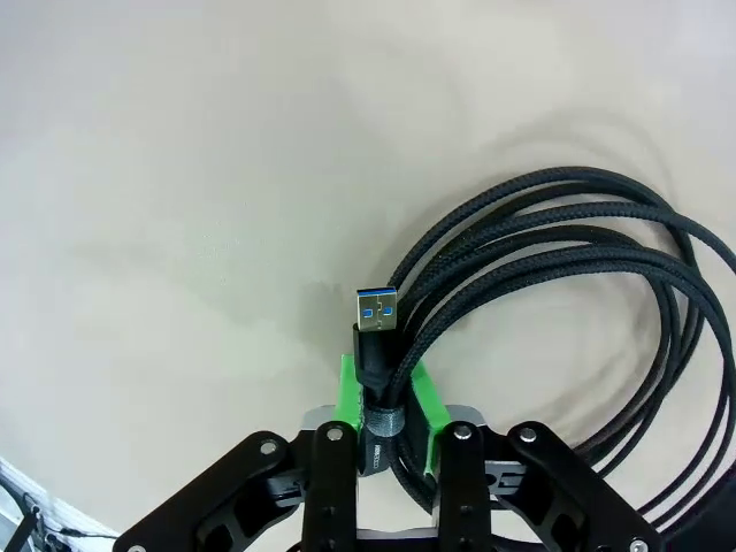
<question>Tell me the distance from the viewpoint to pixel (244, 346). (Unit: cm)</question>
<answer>Maybe 15.6 cm.</answer>
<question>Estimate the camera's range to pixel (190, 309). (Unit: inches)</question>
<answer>Depth: 5.9 in.</answer>
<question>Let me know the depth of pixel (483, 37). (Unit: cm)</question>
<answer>That's 11.1 cm.</answer>
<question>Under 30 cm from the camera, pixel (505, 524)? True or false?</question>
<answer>True.</answer>
